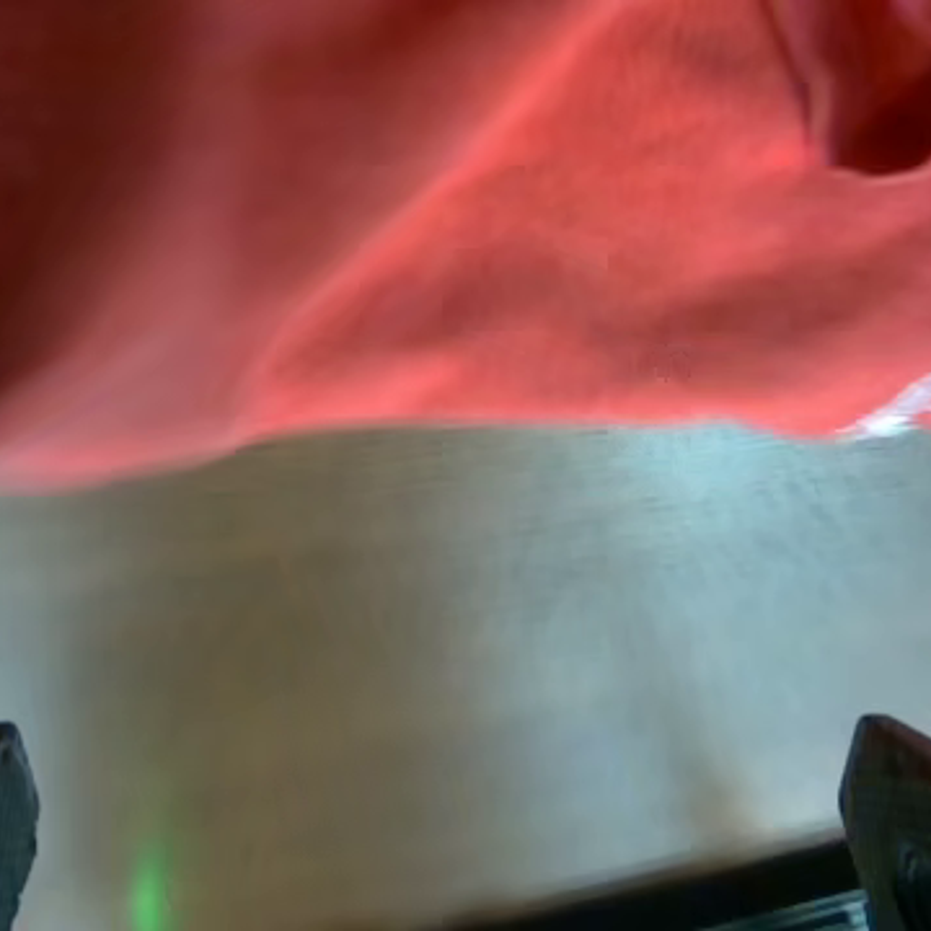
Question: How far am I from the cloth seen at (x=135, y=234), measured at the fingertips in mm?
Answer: around 75 mm

